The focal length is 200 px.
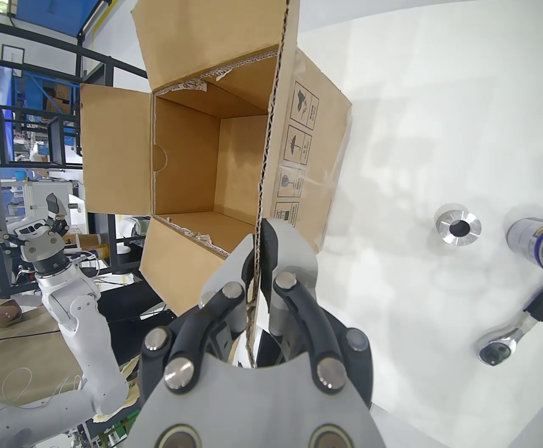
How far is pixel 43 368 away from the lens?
621 millimetres

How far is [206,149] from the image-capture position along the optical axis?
438mm

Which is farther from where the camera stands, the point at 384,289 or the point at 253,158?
the point at 253,158

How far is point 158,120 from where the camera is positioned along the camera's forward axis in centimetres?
35.4

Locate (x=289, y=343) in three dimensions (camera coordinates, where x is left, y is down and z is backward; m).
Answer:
(-0.012, 0.047, -0.085)

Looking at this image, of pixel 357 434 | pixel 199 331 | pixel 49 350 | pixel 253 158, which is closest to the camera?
pixel 357 434

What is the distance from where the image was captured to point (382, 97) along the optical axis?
0.895 ft

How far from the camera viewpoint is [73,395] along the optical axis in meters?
0.470

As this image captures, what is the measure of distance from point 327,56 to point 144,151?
354mm

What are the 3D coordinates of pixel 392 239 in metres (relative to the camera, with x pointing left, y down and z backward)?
(-0.193, 0.016, -0.293)

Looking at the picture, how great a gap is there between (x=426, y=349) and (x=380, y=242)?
163 millimetres

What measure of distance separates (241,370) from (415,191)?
0.313 m

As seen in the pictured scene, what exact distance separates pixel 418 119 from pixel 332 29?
0.205 metres

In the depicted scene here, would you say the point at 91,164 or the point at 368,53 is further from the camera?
the point at 91,164

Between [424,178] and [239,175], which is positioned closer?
[424,178]

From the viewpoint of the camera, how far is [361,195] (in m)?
0.313

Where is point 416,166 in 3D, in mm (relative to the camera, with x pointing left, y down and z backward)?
(-210, -85, -261)

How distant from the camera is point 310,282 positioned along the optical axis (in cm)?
9.3

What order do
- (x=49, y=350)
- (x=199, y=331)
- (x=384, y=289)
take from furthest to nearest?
(x=49, y=350) > (x=384, y=289) > (x=199, y=331)

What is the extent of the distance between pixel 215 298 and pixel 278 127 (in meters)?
0.102

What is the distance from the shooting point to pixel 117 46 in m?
2.290

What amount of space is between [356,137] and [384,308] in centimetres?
26.7

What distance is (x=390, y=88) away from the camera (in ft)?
0.869
